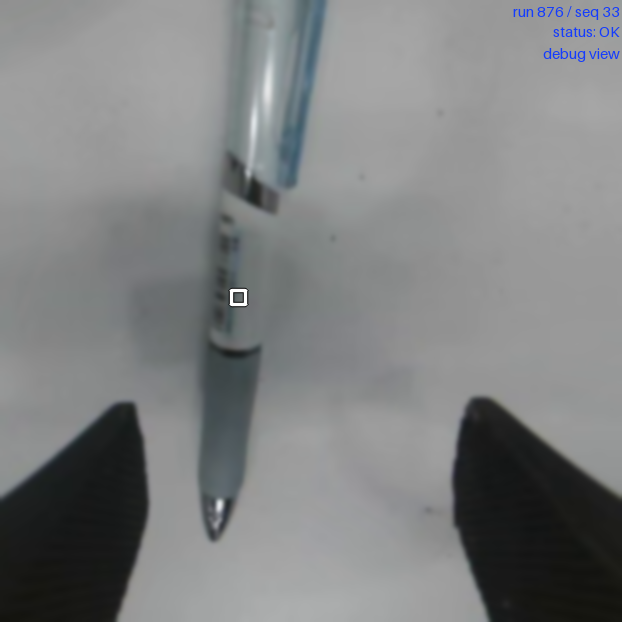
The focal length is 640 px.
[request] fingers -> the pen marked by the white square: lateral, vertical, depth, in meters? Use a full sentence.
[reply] The displacement from the fingertips to the pen marked by the white square in the end-effector frame is 0.012m to the left, 0.014m up and 0.024m forward.
